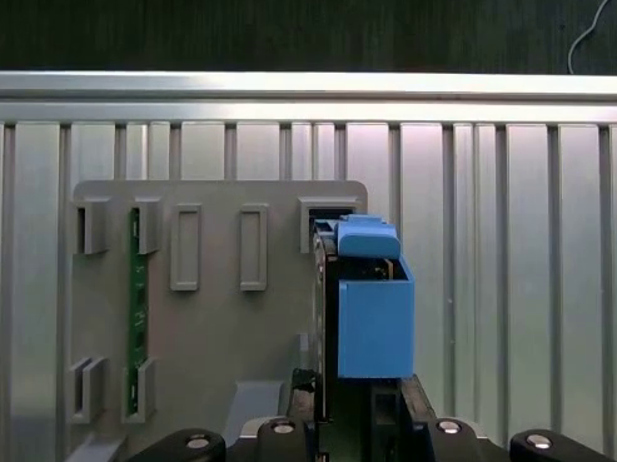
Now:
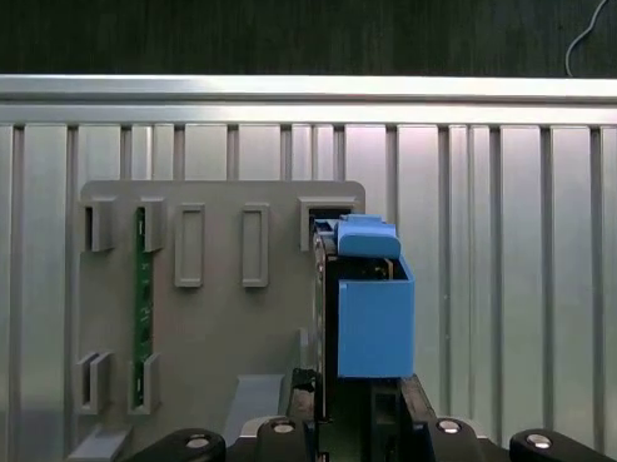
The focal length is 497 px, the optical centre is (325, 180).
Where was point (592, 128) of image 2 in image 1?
[601, 126]
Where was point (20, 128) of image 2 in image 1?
[11, 126]
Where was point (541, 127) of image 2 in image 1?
[548, 125]
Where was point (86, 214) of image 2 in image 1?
[79, 215]
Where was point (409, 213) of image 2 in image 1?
[413, 213]
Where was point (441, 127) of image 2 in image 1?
[445, 125]
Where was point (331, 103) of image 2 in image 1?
[332, 100]
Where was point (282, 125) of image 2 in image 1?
[281, 124]
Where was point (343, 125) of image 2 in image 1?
[344, 123]
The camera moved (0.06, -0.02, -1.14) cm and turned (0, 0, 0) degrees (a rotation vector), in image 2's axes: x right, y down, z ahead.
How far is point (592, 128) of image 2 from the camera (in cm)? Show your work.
Same point in image 1: (601, 126)
Lens distortion: small
Corrected for the turn = (601, 126) rotated by (0, 0, 0) degrees = (601, 126)
Shift in x = 601 - 592 = 9 px, too small to triangulate
Depth ≈ 38.2 cm
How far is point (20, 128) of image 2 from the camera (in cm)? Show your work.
Same point in image 1: (11, 126)
Lens distortion: small
Corrected for the turn = (11, 126) rotated by (0, 0, 0) degrees = (11, 126)
Shift in x = 11 - 20 = -9 px, too small to triangulate
Depth ≈ 36.6 cm
